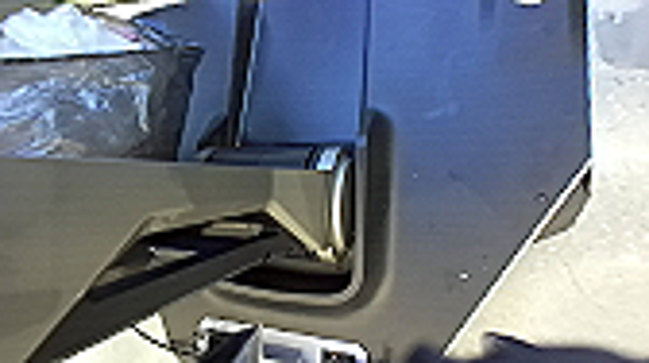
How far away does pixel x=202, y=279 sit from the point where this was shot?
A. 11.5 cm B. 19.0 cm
B
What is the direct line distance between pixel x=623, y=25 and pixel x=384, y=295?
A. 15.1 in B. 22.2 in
B
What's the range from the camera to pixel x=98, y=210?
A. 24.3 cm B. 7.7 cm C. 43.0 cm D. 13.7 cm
D
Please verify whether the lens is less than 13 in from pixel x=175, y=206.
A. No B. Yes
B
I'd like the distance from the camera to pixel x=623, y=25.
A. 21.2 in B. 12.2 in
A
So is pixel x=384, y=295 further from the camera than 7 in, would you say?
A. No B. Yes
B
